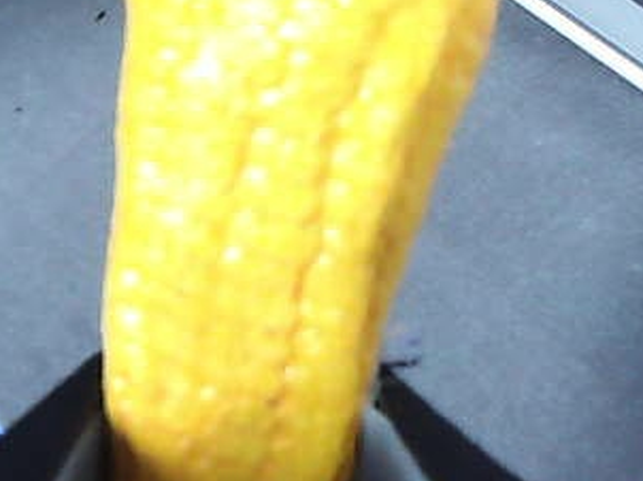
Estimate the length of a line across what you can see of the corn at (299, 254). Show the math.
Physical size: about 3.1 cm
Endpoints: (108, 239), (403, 263)
Apparent size = sqrt((403 - 108)^2 + (263 - 239)^2) = 296 px
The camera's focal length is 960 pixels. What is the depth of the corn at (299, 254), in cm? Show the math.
Distance from the camera = focal length * physical size / apparent size = 960 * 3.1 / 296 = 10.1 cm
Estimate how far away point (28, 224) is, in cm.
41.1
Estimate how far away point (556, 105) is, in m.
0.393
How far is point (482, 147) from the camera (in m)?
0.392
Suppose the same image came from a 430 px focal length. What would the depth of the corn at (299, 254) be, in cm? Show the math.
Distance from the camera = focal length * physical size / apparent size = 430 * 3.1 / 296 = 4.5 cm
